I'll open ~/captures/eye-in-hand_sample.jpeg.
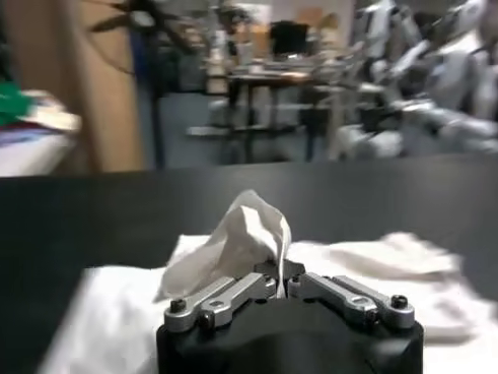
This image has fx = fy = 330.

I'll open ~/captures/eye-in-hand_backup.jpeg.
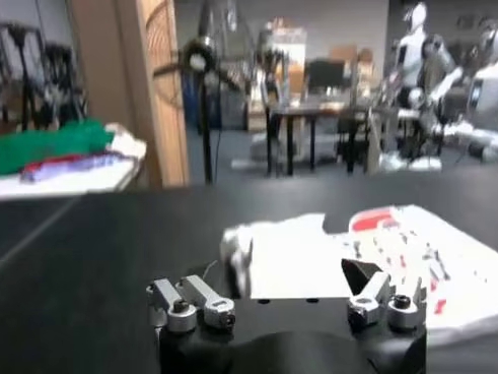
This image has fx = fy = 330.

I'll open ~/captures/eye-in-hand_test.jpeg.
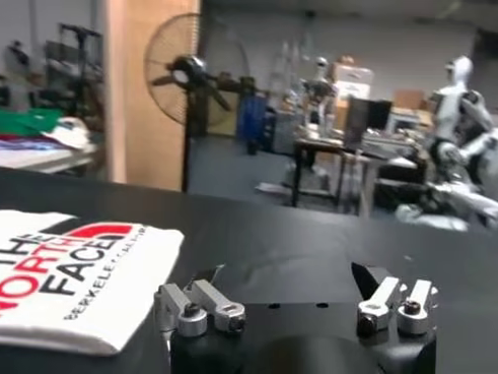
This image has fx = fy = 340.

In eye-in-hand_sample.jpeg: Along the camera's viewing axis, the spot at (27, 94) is 35 inches out.
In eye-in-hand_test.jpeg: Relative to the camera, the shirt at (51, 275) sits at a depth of 15 inches.
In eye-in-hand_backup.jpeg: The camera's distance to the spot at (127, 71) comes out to 57 inches.
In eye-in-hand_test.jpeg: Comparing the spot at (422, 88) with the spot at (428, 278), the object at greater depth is the spot at (422, 88).
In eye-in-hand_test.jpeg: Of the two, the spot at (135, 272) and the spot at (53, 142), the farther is the spot at (53, 142).
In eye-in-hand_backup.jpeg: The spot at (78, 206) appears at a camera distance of 25 inches.
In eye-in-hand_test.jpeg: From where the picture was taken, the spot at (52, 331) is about 12 inches away.
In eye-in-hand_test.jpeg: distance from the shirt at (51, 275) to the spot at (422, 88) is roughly 298 inches
